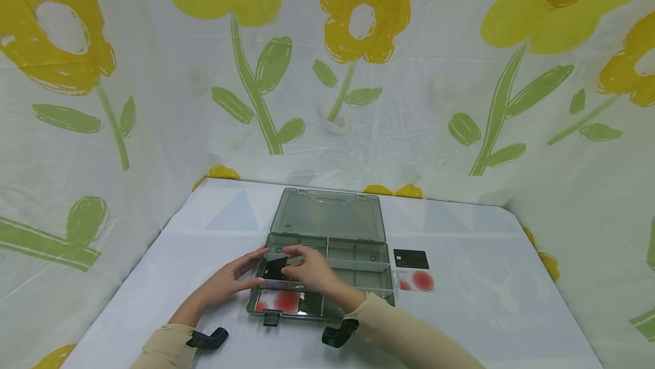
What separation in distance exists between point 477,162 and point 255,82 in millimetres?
640

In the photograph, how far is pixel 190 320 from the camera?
42.4 centimetres

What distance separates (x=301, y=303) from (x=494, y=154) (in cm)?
65.1

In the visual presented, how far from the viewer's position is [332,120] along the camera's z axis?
0.634 m

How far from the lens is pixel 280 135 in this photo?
677 mm

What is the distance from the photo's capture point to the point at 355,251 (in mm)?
618

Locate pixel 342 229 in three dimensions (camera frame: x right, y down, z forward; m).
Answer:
(0.035, 0.137, 0.645)

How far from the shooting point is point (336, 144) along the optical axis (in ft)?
2.238

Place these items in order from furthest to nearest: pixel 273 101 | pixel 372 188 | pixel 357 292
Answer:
pixel 372 188, pixel 273 101, pixel 357 292

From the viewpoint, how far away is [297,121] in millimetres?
651

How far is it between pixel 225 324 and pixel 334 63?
0.649m

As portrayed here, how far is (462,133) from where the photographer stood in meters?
0.624

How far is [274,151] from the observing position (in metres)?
0.714

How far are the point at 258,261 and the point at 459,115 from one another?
621 millimetres

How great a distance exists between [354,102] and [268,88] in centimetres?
21.1

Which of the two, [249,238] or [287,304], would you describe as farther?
[249,238]

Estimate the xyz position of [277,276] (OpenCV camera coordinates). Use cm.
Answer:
(-11.6, 23.0, 53.7)

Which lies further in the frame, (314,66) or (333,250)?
(333,250)

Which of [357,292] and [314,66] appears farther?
[314,66]

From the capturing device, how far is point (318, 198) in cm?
74.4

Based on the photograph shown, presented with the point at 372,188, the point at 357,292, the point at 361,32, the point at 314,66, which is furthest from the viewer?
the point at 372,188

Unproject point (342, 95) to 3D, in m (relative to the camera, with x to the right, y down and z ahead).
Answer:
(0.032, -0.238, 0.584)

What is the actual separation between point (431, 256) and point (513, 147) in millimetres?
392
